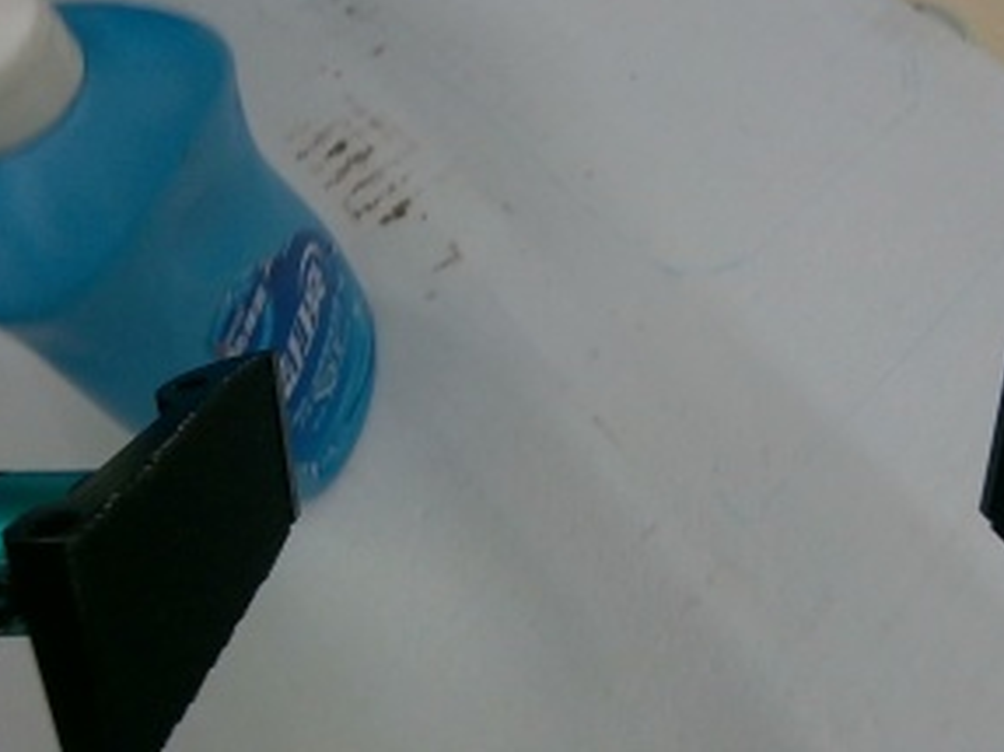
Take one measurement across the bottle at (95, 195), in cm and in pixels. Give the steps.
Actual size ≈ 8.0 cm
Opposite edges: (11, 331), (202, 26)
Size in pixels = sqrt((202 - 11)^2 + (331 - 26)^2) = 360 px
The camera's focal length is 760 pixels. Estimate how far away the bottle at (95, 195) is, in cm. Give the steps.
Depth = focal length * actual size / size in pixels = 760 * 8.0 / 360 = 16.9 cm
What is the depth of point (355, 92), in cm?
36.2
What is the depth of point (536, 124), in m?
0.353
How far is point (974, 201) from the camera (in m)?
0.334
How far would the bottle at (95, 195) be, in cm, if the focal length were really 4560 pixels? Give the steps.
Depth = focal length * actual size / size in pixels = 4560 * 8.0 / 360 = 101.3 cm
